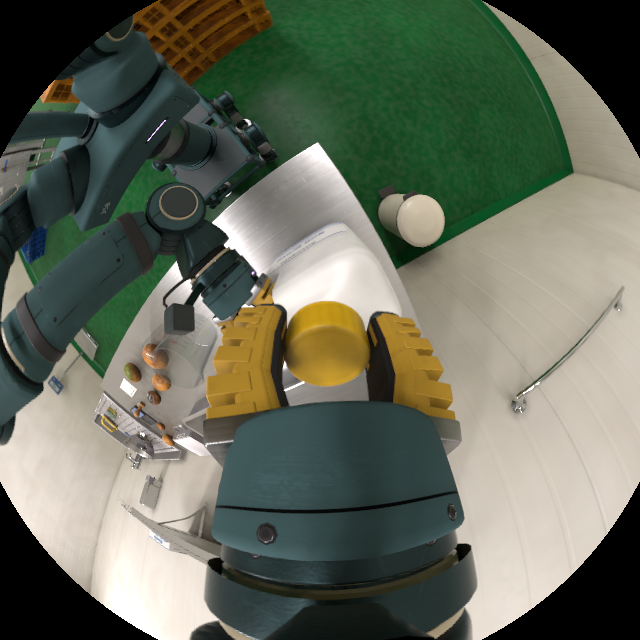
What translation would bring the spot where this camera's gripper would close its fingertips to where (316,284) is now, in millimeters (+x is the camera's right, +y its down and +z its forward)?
(-7, -44, 76)

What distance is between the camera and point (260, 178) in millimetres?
1019

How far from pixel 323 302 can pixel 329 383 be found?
47mm

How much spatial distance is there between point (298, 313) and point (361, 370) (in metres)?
0.047

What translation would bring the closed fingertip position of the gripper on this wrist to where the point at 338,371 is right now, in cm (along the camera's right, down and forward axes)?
(0.6, 1.7, 0.0)

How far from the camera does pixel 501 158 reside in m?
0.826

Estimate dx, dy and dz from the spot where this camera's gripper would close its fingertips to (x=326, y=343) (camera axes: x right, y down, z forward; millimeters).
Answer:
(-1, 0, -12)

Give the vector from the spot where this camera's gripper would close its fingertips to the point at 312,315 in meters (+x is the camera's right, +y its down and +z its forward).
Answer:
(-0.008, -0.014, -0.010)

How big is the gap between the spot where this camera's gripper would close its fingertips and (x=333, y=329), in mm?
18

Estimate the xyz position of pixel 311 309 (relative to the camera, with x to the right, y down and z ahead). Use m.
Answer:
(-0.004, -0.006, 0.113)

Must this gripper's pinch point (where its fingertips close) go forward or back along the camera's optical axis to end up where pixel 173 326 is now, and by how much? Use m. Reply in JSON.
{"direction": "forward", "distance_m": 0.032}

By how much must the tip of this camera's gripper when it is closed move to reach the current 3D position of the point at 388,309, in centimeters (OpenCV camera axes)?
(6.5, -2.3, 9.2)

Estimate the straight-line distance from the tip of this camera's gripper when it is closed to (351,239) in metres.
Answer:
0.146

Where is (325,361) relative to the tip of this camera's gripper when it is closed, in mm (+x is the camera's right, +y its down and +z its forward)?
(-1, 10, -5)

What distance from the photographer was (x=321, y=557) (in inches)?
0.71

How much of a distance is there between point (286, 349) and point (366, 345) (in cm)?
4.1

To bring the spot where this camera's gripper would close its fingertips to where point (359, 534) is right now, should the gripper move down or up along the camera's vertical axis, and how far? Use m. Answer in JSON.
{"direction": "down", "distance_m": 0.021}

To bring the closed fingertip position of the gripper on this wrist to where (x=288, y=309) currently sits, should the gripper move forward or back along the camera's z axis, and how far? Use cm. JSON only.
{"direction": "forward", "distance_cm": 8.4}

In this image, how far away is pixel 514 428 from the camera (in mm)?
328

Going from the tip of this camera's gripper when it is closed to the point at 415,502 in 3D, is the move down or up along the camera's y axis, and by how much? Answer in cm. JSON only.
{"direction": "down", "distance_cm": 2.0}
